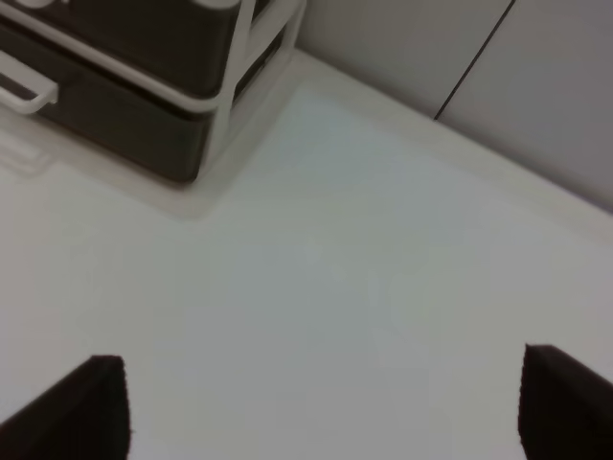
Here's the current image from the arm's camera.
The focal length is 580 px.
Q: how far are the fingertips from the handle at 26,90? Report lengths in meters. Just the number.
0.422

